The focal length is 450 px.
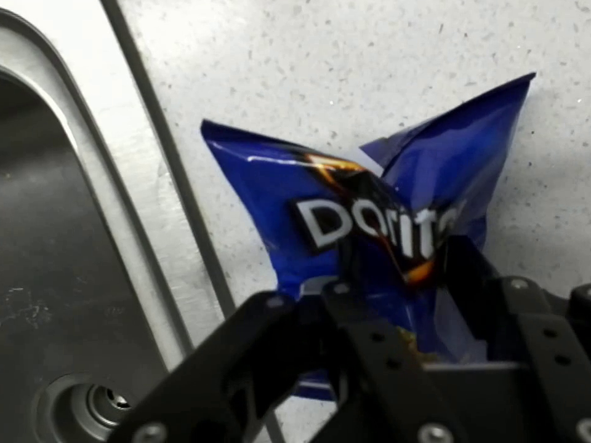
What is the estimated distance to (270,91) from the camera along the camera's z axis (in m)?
0.205

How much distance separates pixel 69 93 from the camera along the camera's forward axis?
0.219 meters

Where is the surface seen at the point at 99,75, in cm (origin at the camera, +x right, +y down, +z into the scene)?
(-9.0, -6.7, 21.2)

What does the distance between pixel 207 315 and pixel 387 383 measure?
165 mm

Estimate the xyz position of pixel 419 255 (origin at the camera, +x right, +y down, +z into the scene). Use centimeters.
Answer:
(4.1, 1.1, 14.6)

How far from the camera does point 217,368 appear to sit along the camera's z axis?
98 mm

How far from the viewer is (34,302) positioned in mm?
405

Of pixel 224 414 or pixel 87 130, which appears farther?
pixel 87 130

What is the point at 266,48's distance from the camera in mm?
201

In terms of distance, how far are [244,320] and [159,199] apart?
0.124 meters

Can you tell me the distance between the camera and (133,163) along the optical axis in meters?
0.220

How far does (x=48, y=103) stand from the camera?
22.4cm

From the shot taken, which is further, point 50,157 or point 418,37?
point 50,157

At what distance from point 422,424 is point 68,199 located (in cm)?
36.8

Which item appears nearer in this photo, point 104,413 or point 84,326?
point 84,326

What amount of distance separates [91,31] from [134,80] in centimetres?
2.7

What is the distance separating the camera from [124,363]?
0.409m

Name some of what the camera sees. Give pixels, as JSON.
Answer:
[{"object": "blue packet", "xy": [380, 215]}]
